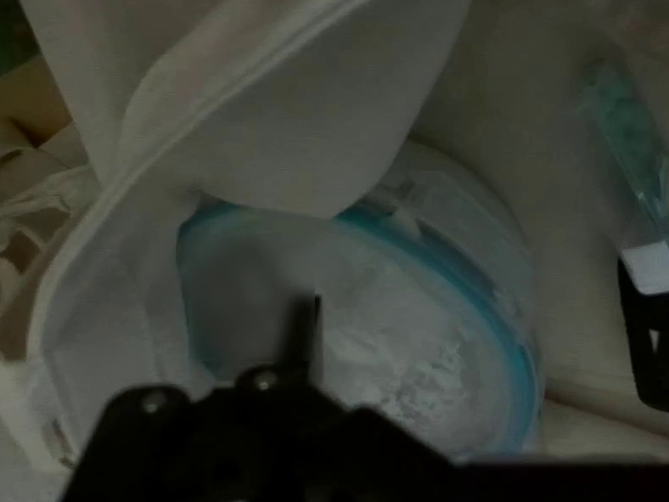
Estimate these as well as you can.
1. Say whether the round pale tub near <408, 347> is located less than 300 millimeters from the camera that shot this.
yes
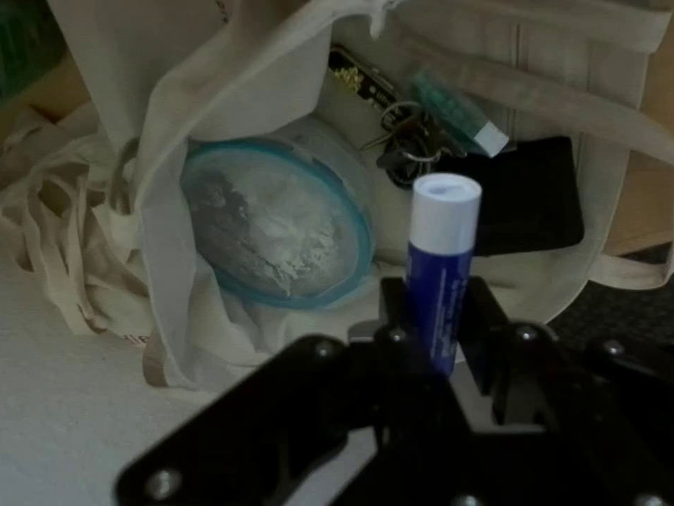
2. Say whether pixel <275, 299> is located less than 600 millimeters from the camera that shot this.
yes
